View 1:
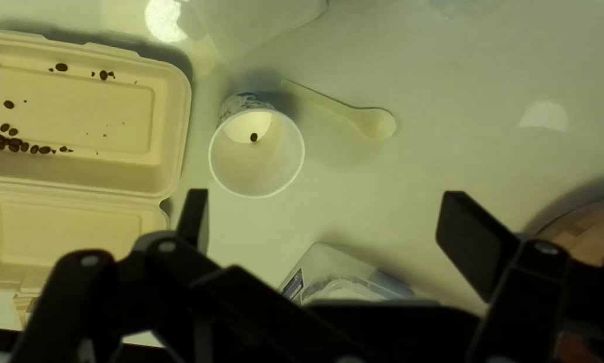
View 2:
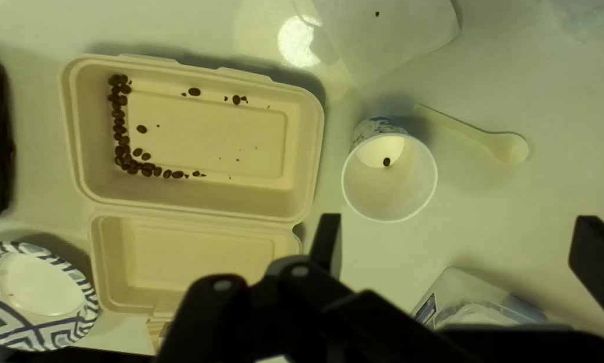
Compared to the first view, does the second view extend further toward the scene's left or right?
Left

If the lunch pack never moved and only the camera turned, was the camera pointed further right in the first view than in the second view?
Yes

